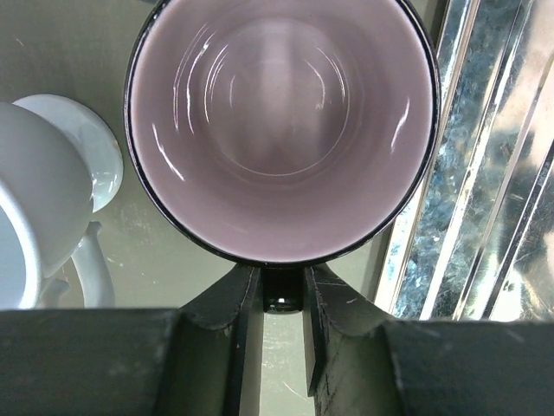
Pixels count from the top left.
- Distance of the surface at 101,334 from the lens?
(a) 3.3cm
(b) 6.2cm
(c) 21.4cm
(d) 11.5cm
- a
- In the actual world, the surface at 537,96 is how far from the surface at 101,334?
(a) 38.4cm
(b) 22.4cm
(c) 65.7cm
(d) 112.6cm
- b
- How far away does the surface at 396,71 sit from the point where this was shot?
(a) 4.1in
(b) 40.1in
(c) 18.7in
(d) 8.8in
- a
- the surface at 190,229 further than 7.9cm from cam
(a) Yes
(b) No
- a
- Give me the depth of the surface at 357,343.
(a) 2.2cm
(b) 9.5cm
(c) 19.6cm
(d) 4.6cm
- d
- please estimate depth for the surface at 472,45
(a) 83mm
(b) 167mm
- b
